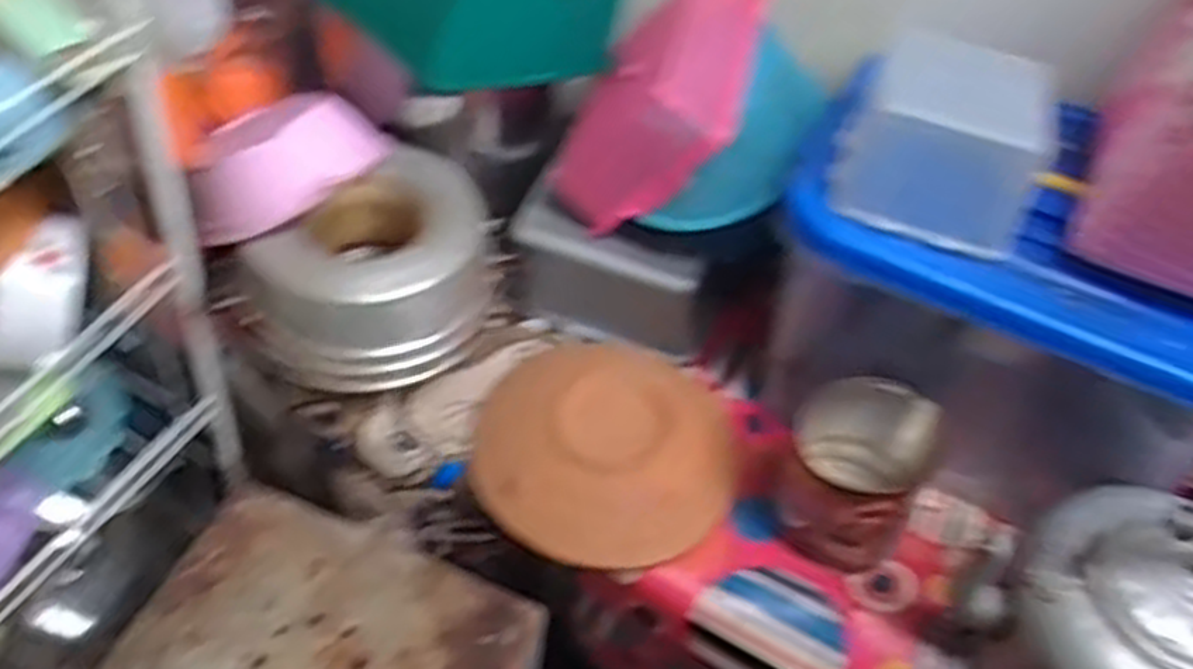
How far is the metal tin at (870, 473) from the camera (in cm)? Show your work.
Edges: (895, 380), (808, 556)
Actual size: about 20.8 cm
Size in the image = sqrt((895 - 808)^2 + (556 - 380)^2) = 196 px
Focal length: about 1080 px
Distance from the camera = focal length * actual size / size in the image = 1080 * 20.8 / 196 = 114.6 cm
